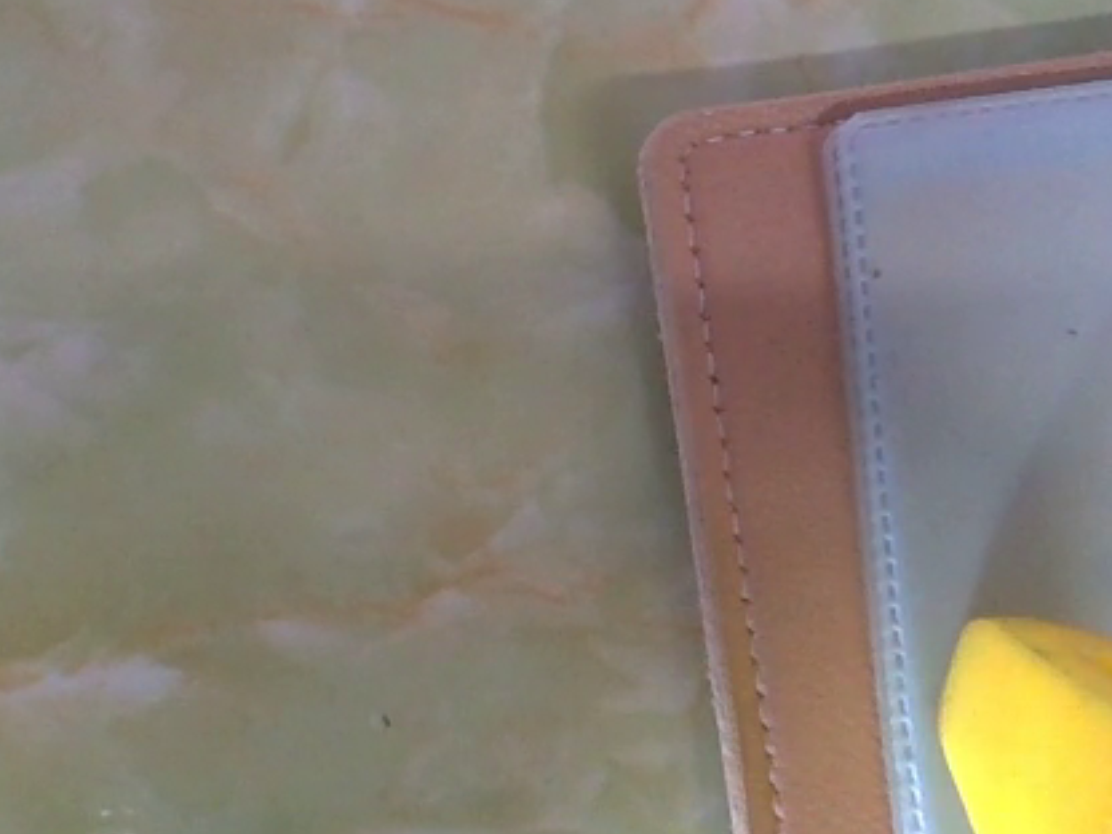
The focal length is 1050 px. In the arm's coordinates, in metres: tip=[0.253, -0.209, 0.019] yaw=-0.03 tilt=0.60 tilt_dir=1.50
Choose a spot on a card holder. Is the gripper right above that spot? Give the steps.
Card holder: at (1049, 252)
Spot straight below the gripper: (422, 589)
Error right in the image ≈ 0.057 m
Error up in the image ≈ 0.033 m
Image right, in the arm's axes = (cos(yaw), sin(yaw)) = (cos(-0.03), sin(-0.03)) = (1.000, -0.030)
Image up, in the arm's axes = (-sin(yaw), cos(yaw)) = (0.030, 1.000)
Move = error right × image right + error up × image up = 0.057 × (1.000, -0.030) + 0.033 × (0.030, 1.000) = (0.058, 0.031) m
Goal = tip + move = (0.253, -0.209) + (0.058, 0.031) = (0.311, -0.178) m
Length of the move = √(0.058² + 0.031²) = 0.066 m
Lined up (within 0.02 m)? 0.066 ≥ 0.02, so no
